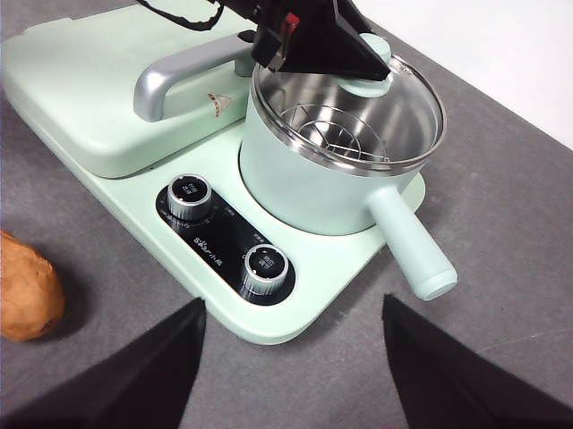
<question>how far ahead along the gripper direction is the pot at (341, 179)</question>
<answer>Roughly 172 mm ahead of the tips.</answer>
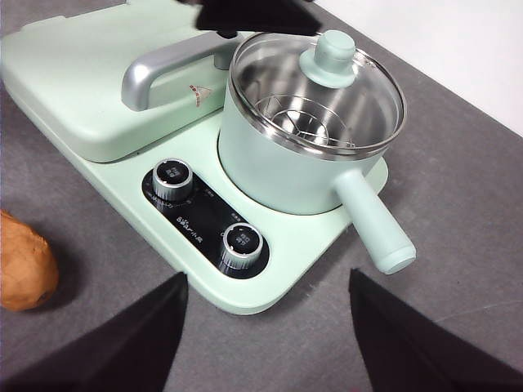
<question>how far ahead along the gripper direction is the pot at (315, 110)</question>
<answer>Roughly 279 mm ahead of the tips.</answer>
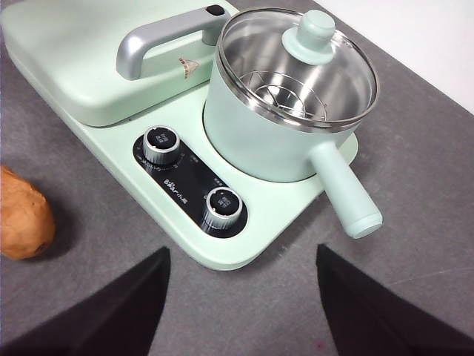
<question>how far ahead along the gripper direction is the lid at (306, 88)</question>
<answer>Roughly 273 mm ahead of the tips.</answer>
